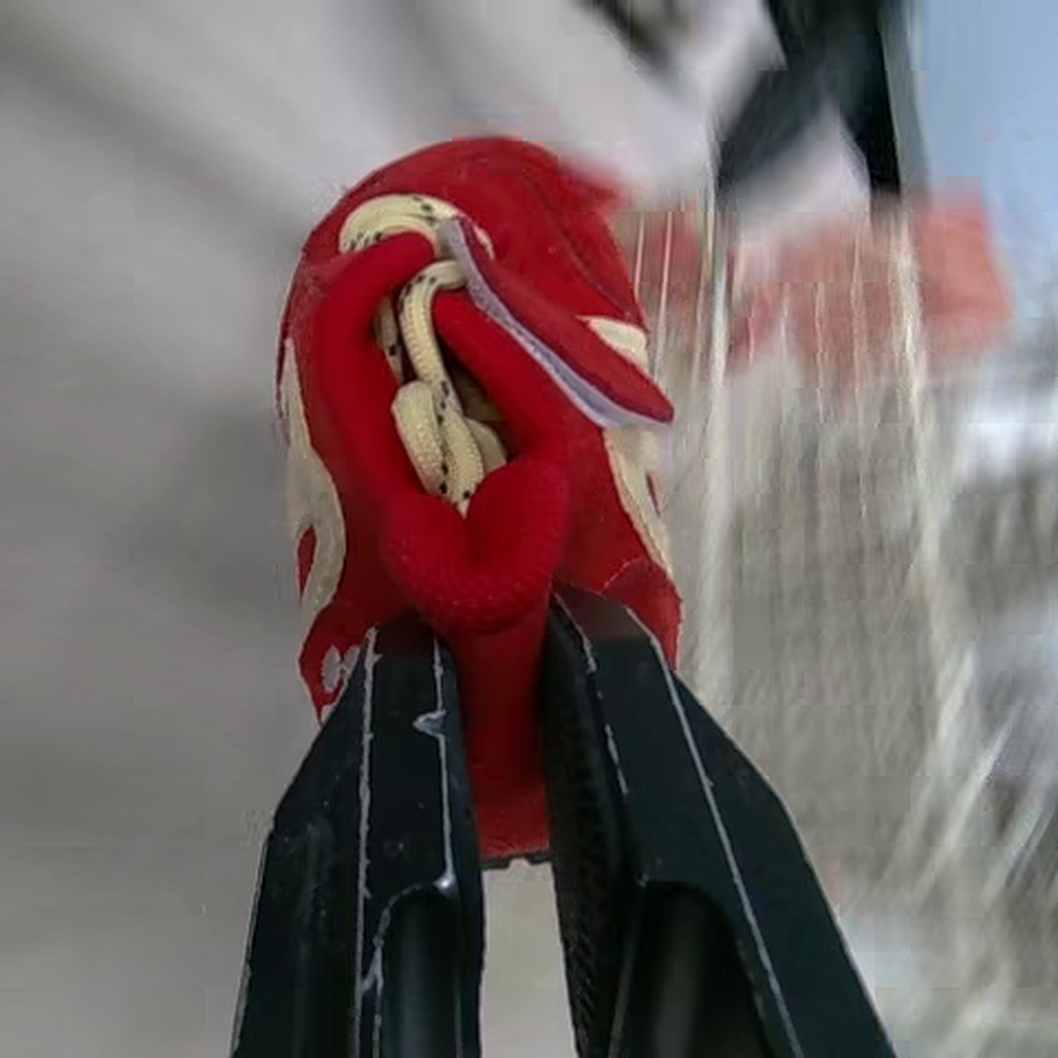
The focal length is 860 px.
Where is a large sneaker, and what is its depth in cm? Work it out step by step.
Pixel: (472, 406)
Edges: (290, 514), (655, 485)
Span in pixels = √((655 - 290)² + (514 - 485)²) = 366 px
True span ≈ 5.2 cm
Depth = focal length × true span / span in pixels = 860 × 5.2 / 366 = 12.2 cm
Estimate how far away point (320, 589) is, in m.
0.112
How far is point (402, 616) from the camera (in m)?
0.083
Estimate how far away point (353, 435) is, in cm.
10.8
